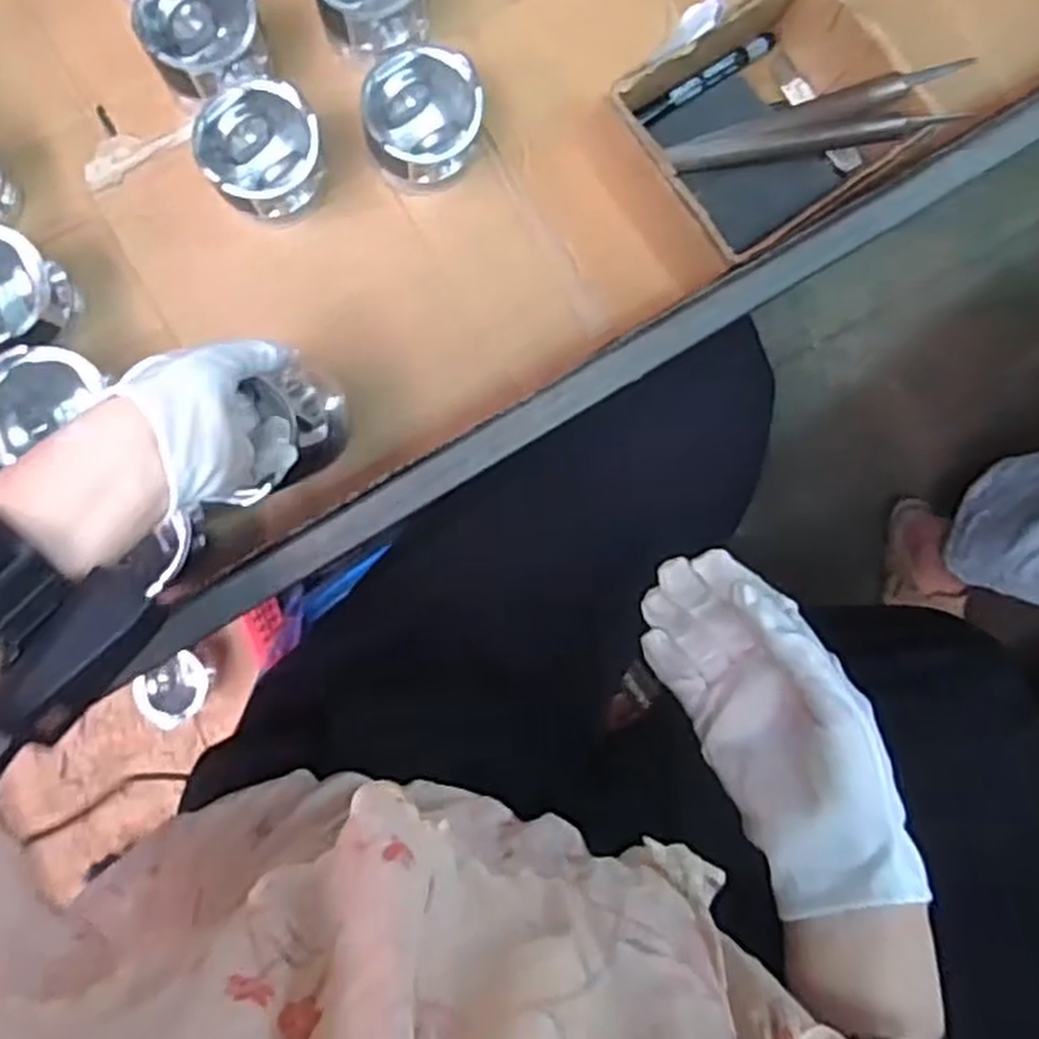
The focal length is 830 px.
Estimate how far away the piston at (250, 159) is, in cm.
60.6
